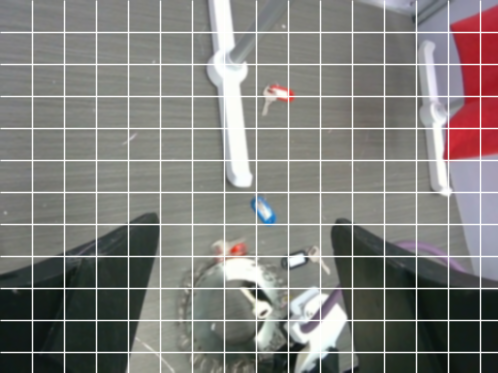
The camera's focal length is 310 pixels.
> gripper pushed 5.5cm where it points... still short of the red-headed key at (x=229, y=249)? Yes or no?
yes
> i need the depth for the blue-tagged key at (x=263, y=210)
45.7cm
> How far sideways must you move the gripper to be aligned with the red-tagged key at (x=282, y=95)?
right: 5.7cm
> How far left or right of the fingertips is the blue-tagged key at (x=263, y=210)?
right: 2.3cm
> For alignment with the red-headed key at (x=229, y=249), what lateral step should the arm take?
left: 2.5cm
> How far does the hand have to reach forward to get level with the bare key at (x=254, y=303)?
6.3cm
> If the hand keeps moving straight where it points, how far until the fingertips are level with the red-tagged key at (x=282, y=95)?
36.9cm
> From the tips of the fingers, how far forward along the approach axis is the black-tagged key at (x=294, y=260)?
12.7cm
